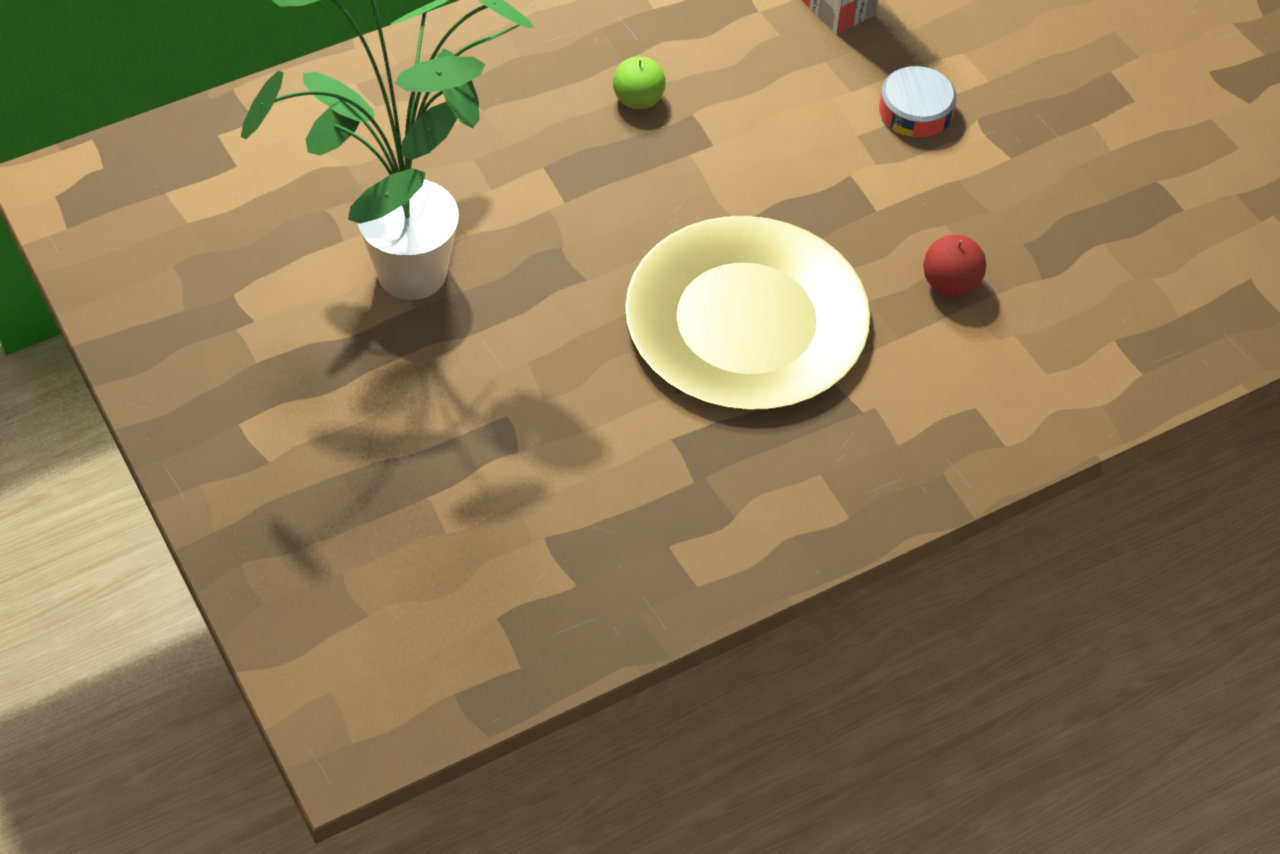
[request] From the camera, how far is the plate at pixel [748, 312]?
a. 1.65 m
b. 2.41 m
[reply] b
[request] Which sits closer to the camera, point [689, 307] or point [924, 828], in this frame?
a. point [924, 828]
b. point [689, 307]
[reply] b
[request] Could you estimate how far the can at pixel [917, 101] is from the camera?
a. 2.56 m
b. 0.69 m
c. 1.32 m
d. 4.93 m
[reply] a
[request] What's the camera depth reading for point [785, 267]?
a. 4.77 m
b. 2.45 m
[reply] b
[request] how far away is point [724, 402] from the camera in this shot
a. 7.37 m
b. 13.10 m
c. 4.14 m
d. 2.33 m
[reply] d
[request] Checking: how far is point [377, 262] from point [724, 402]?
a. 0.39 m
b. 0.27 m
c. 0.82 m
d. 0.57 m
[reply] a
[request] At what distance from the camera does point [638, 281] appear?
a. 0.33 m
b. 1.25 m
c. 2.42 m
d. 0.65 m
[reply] c
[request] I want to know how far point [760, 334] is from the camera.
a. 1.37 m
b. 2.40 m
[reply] b
